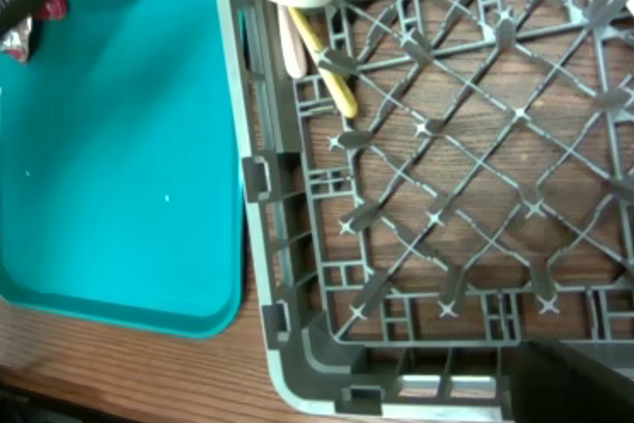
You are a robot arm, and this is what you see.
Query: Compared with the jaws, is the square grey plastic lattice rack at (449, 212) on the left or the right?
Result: Right.
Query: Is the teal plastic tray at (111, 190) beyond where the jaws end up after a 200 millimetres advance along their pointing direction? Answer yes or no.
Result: Yes.
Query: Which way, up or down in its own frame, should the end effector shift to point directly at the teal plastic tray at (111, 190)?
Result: Down.
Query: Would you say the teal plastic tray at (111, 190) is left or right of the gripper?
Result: Left.
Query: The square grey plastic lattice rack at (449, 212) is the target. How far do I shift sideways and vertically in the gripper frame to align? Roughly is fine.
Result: Right by 14 centimetres and down by 12 centimetres.
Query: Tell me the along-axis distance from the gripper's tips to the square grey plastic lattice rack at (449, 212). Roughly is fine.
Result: 27 centimetres.
